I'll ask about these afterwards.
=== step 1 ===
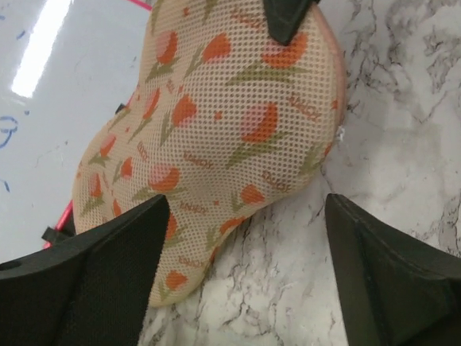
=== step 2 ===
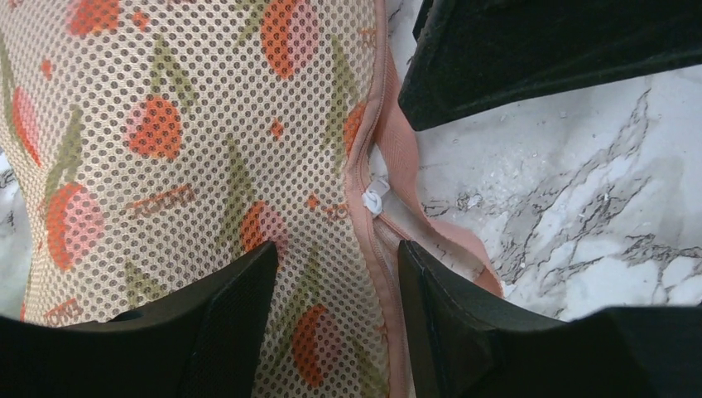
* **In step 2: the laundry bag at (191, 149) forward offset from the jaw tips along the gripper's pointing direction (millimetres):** 12
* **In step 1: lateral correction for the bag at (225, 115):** left
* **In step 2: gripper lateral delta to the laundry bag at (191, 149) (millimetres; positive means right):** -49
